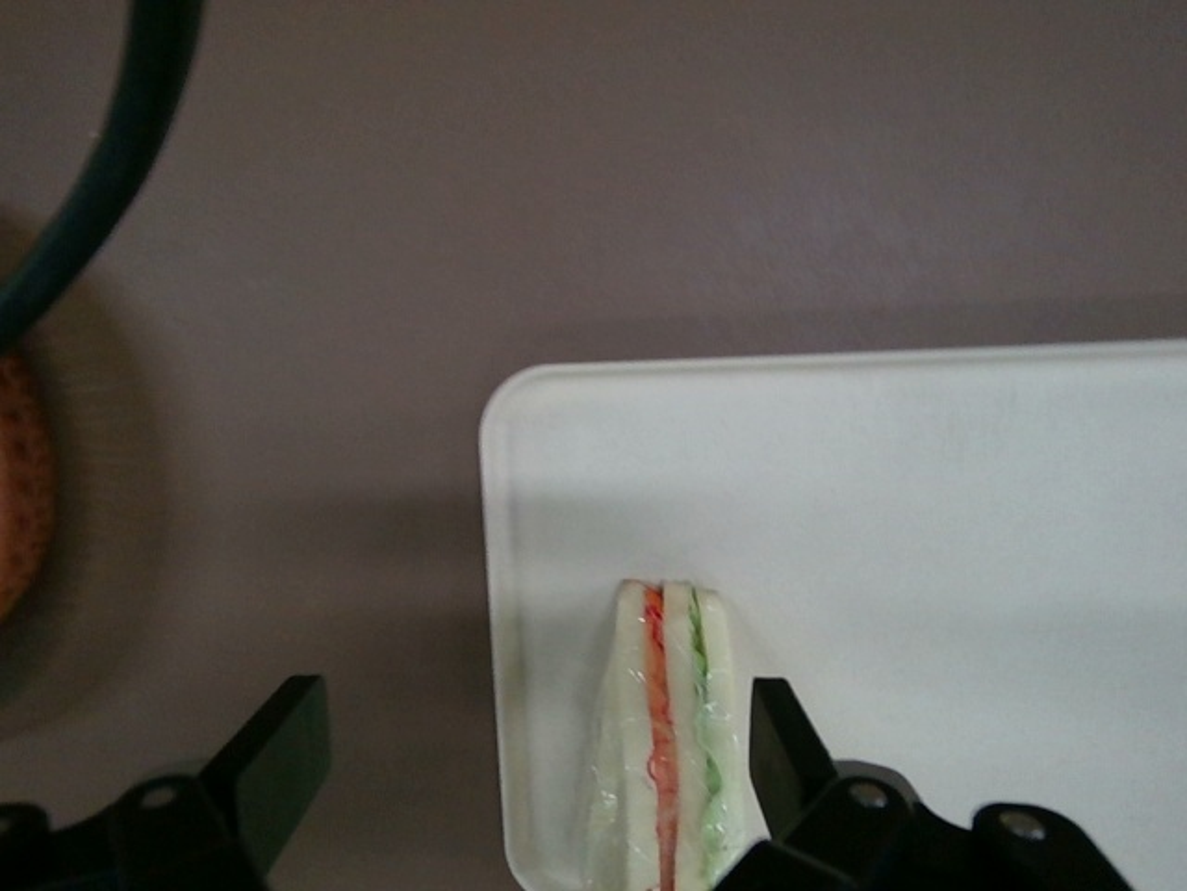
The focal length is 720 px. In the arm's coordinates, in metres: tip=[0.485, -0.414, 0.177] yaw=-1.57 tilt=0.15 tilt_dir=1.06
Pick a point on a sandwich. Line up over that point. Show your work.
Sandwich: at (664, 745)
Where the gripper would land: (620, 534)
Offset right in the image ≈ 0.022 m
Offset up in the image ≈ -0.073 m
Image right, in the arm's axes = (cos(yaw), sin(yaw)) = (cos(-1.57), sin(-1.57)) = (0.001, -1.000)
Image up, in the arm's axes = (-sin(yaw), cos(yaw)) = (1.000, 0.001)
Move = offset right × image right + offset up × image up = 0.022 × (0.001, -1.000) + (-0.073) × (1.000, 0.001) = (-0.073, -0.022) m
Goal = tip + move = (0.485, -0.414) + (-0.073, -0.022) = (0.412, -0.436) m
Length of the move = √((-0.073)² + (-0.022)²) = 0.076 m
Lined up before moving (within 0.02 m)? 0.076 ≥ 0.02, so no
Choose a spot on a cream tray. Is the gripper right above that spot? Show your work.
Cream tray: at (926, 522)
Where the gripper would land: (620, 534)
Offset right in the image ≈ 0.136 m
Offset up in the image ≈ 0.007 m
Image right, in the arm's axes = (cos(yaw), sin(yaw)) = (cos(-1.57), sin(-1.57)) = (0.001, -1.000)
Image up, in the arm's axes = (-sin(yaw), cos(yaw)) = (1.000, 0.001)
Move = offset right × image right + offset up × image up = 0.136 × (0.001, -1.000) + 0.007 × (1.000, 0.001) = (0.007, -0.136) m
Goal = tip + move = (0.485, -0.414) + (0.007, -0.136) = (0.492, -0.550) m
Length of the move = √(0.007² + (-0.136)²) = 0.136 m
Lined up (within 0.02 m)? 0.136 ≥ 0.02, so no
